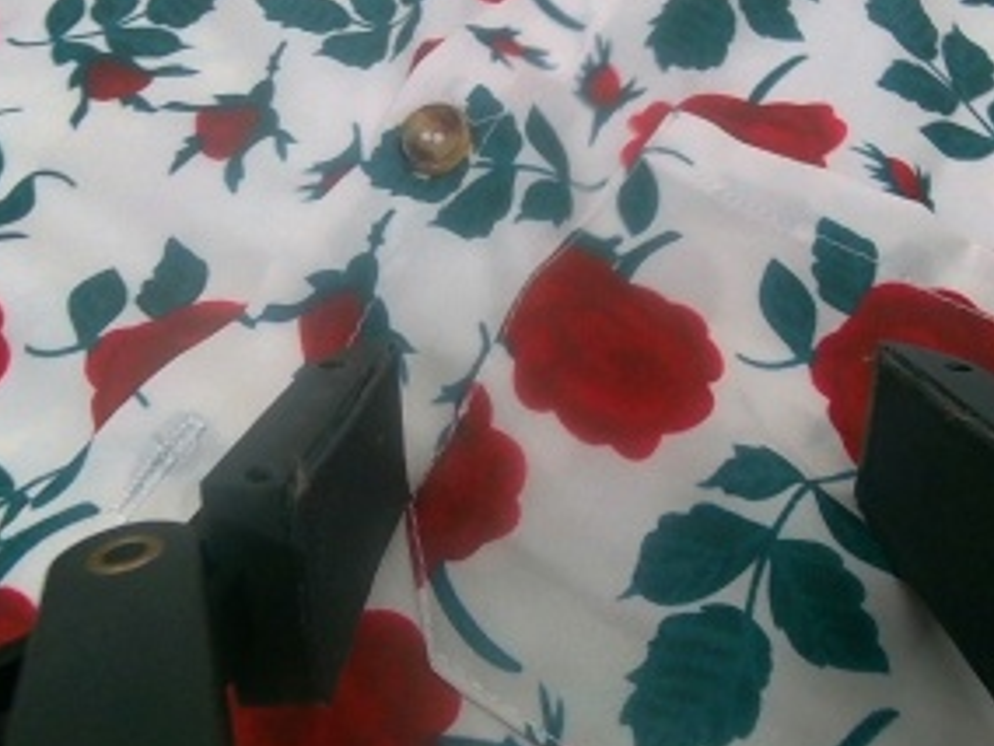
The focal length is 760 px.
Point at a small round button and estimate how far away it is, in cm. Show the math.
Pixel: (435, 138)
Edge pixels: (408, 152), (467, 123)
Apparent span = sqrt((467 - 408)**2 + (152 - 123)**2) = 66 px
True span ~ 1.3 cm
Depth = focal length * true span / apparent span = 760 * 1.3 / 66 = 15.0 cm
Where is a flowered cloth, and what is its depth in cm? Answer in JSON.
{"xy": [607, 344], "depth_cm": 13.3}
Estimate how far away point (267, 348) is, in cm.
13.1
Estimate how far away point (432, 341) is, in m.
0.130
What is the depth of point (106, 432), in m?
0.130
